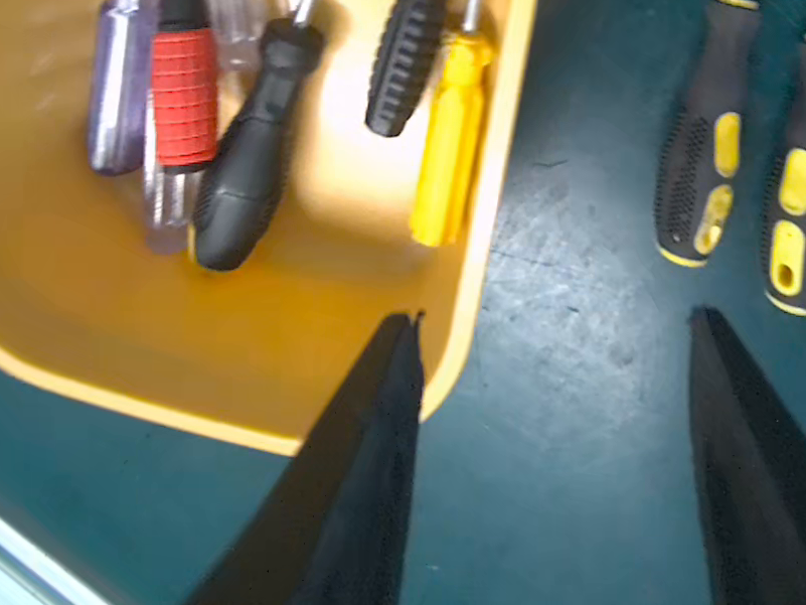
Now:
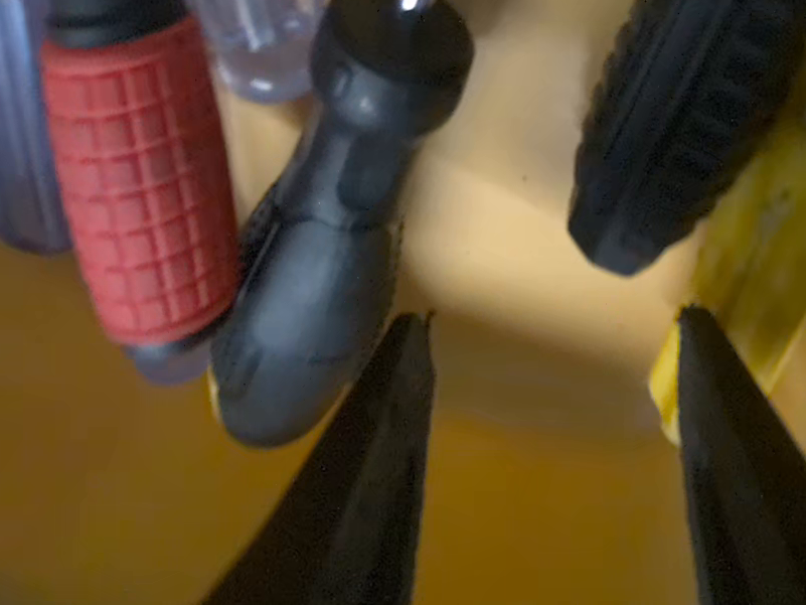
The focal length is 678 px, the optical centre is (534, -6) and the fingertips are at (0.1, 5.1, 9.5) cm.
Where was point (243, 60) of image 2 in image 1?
[229, 50]
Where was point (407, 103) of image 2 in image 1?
[299, 55]
